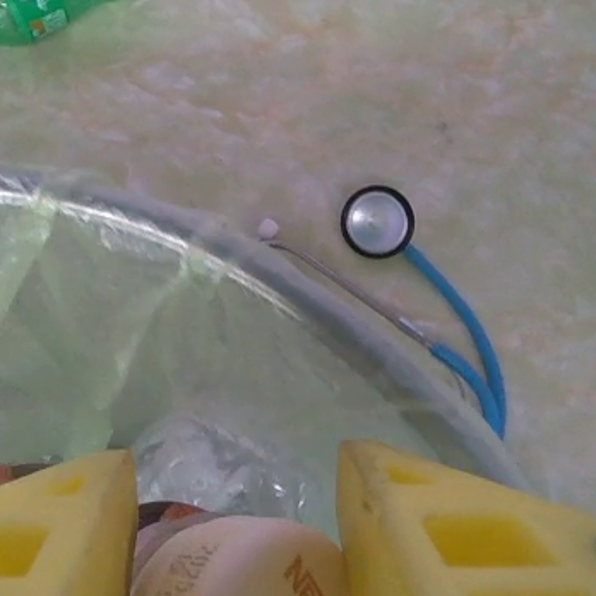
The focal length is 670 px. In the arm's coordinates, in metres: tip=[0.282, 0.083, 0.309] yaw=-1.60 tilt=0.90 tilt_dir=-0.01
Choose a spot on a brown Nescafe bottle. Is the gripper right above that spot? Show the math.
Brown Nescafe bottle: at (244, 584)
Going straight down, the gripper lands at: (255, 530)
Gap right in the image: about 0.001 m
Gap up in the image: about -0.013 m
Image right, in the arm's axes = (cos(yaw), sin(yaw)) = (cos(-1.60), sin(-1.60)) = (-0.029, -1.000)
Image up, in the arm's axes = (-sin(yaw), cos(yaw)) = (1.000, -0.029)
Move = gap right * image right + gap up * image up = 0.001 * (-0.029, -1.000) + (-0.013) * (1.000, -0.029) = (-0.013, -0.001) m
New position = tip + move = (0.282, 0.083) + (-0.013, -0.001) = (0.269, 0.082) m
Distance to move = sqrt((-0.013)^2 + (-0.001)^2) = 0.013 m
Lined up (within 0.02 m)? 0.013 < 0.02, so yes
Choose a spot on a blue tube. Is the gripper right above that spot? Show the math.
Blue tube: at (471, 319)
Going straight down, the gripper lands at: (255, 530)
Gap right in the image: about 0.135 m
Gap up in the image: about 0.112 m
Image right, in the arm's axes = (cos(yaw), sin(yaw)) = (cos(-1.60), sin(-1.60)) = (-0.029, -1.000)
Image up, in the arm's axes = (-sin(yaw), cos(yaw)) = (1.000, -0.029)
Move = gap right * image right + gap up * image up = 0.135 * (-0.029, -1.000) + 0.112 * (1.000, -0.029) = (0.108, -0.138) m
New position = tip + move = (0.282, 0.083) + (0.108, -0.138) = (0.390, -0.055) m
Distance to move = sqrt(0.108^2 + (-0.138)^2) = 0.175 m
Lined up (within 0.02 m)? 0.175 >= 0.02, so no
